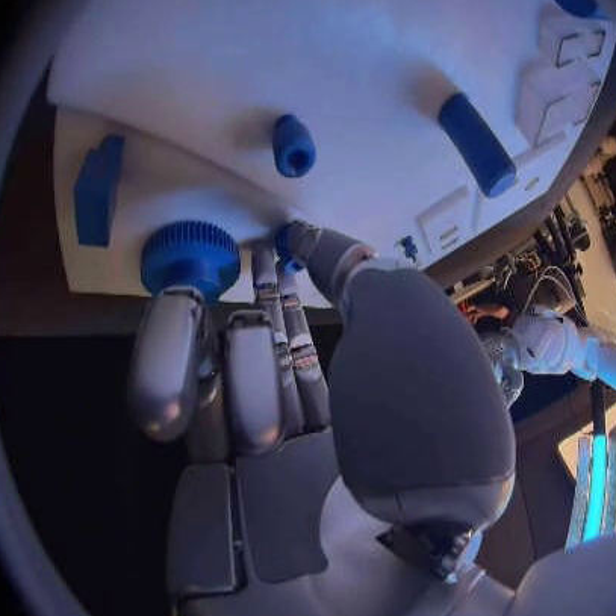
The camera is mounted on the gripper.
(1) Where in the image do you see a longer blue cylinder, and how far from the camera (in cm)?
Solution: (477, 144), 5.8 centimeters
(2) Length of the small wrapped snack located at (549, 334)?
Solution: not in frame
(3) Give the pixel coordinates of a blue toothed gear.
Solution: (191, 256)
